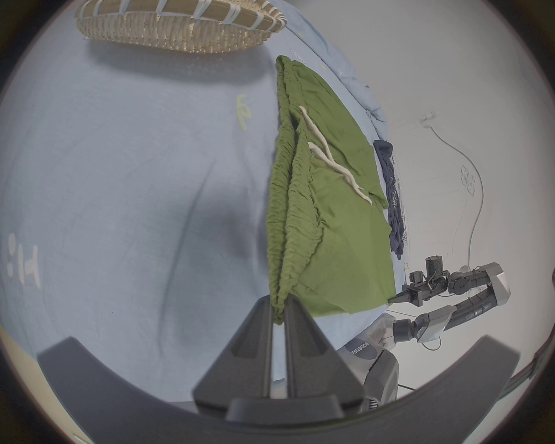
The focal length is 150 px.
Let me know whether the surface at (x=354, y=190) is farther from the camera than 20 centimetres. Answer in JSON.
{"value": true}
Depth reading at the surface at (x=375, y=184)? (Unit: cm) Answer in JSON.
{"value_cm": 32.7}
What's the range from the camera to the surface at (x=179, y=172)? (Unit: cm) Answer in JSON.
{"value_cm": 9.6}
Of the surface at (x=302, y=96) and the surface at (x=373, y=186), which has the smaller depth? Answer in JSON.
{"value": "surface at (x=302, y=96)"}
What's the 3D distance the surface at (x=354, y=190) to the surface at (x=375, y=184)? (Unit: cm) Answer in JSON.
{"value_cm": 14.2}
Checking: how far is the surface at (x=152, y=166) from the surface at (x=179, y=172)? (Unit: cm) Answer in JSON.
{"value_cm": 2.1}
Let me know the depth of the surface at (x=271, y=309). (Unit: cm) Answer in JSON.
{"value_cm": 7.8}
